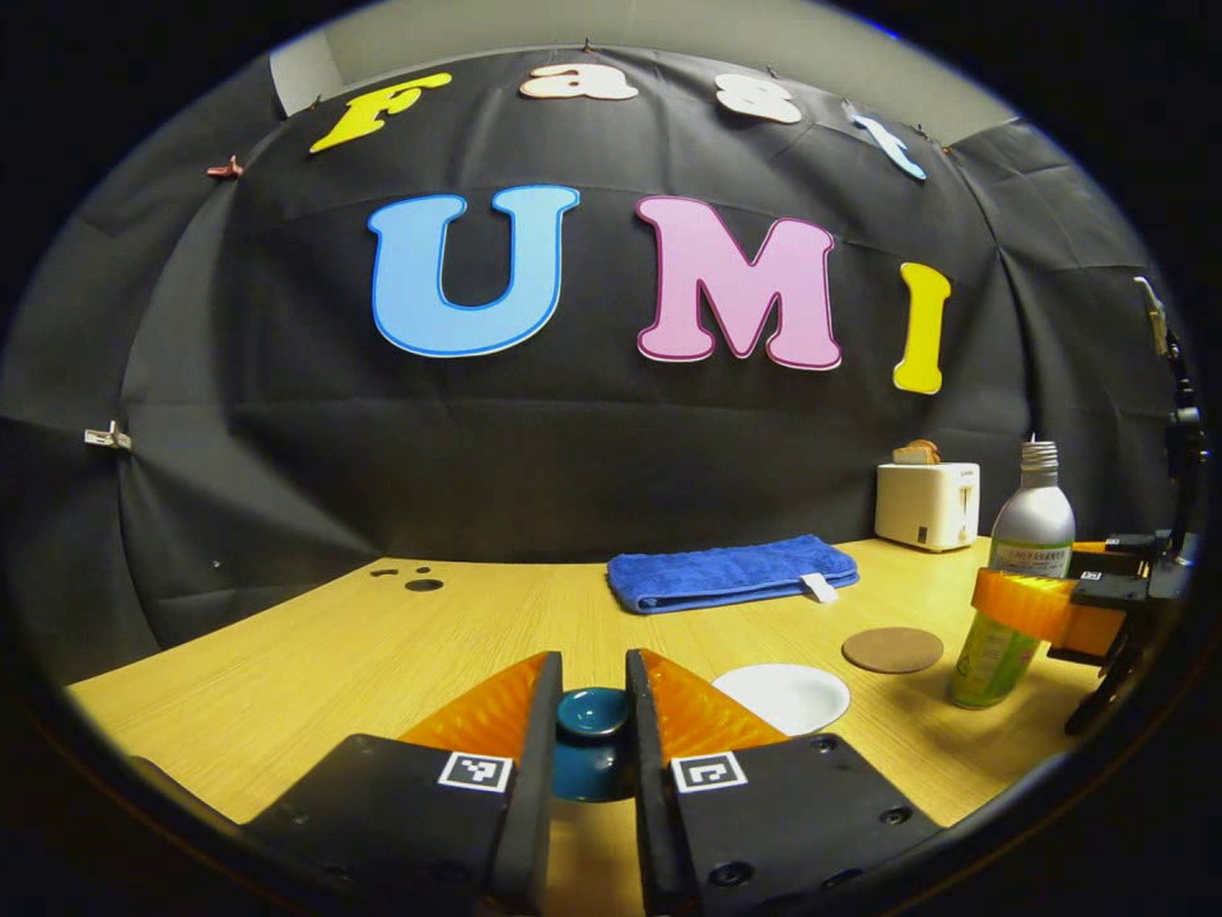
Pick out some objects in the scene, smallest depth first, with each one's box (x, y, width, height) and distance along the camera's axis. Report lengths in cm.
brown round coaster: [841, 627, 102, 47], 24.9 cm
blue towel: [607, 535, 252, 79], 48.6 cm
blue letter: [368, 185, 211, 173], 52.1 cm
pink letter: [636, 196, 205, 175], 54.0 cm

